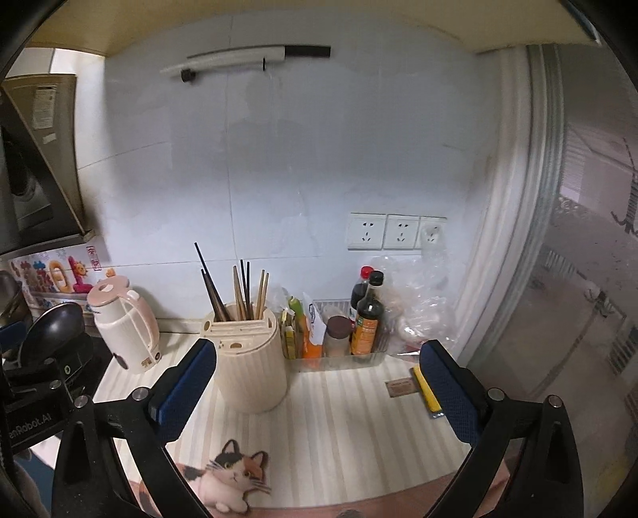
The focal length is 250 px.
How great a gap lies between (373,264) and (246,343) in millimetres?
370

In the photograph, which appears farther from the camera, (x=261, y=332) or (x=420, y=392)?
(x=420, y=392)

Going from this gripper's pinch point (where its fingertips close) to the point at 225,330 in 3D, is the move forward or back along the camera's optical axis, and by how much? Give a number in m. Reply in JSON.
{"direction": "forward", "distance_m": 0.271}

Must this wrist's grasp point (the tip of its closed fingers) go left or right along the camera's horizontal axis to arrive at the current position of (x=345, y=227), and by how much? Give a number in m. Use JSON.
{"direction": "right", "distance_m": 0.059}

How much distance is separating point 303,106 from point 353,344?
0.537m

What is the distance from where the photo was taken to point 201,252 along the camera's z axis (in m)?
0.542

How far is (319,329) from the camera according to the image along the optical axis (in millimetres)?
493

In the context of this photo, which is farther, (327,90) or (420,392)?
(420,392)

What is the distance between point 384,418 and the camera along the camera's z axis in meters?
0.455

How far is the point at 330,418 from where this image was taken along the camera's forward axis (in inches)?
18.03

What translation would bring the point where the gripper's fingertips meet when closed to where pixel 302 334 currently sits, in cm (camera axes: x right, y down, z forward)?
(-4.1, 11.2, 42.5)

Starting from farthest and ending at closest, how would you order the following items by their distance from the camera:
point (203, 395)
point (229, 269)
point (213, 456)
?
point (229, 269) → point (203, 395) → point (213, 456)

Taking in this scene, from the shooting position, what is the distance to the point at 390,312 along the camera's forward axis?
56.5 cm

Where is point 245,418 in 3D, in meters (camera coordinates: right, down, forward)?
(-0.160, 0.318, 0.439)

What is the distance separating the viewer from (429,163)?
0.498m

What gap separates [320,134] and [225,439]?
2.142 ft

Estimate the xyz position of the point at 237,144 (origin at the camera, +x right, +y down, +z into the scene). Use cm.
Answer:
(-16.7, -25.3, 43.3)

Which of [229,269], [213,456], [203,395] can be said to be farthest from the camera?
[229,269]

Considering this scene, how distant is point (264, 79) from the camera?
36.5 centimetres

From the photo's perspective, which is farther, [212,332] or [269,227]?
[269,227]

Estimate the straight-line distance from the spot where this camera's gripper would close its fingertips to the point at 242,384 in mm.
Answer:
346

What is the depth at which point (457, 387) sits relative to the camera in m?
0.077

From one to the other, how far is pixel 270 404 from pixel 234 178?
481 mm

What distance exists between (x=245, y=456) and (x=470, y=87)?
95.9 centimetres

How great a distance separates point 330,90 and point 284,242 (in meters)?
0.353

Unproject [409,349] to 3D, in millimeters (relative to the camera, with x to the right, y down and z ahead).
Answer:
(225, 201, 567)

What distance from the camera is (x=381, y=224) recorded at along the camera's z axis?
560 mm
